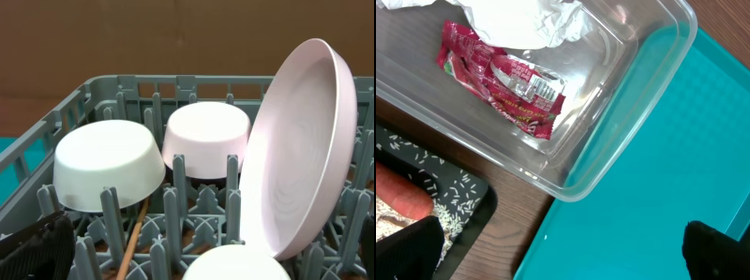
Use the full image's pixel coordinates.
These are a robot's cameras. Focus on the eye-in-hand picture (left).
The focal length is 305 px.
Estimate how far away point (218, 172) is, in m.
0.330
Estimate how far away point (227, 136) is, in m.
0.332
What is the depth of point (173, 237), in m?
0.261
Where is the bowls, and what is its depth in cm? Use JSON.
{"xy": [107, 167], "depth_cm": 28.0}
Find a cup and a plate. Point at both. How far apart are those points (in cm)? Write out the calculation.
Cup: pixel (233, 273), depth: about 15.0 cm
Plate: pixel (304, 157), depth: about 26.6 cm
Gap across the image: about 8.0 cm
Depth gap = 26.6 - 15.0 = 11.6 cm
Straight-line distance = sqrt(gap across the image^2 + depth gap^2) = sqrt(8.0^2 + 11.6^2) = 14.1 cm
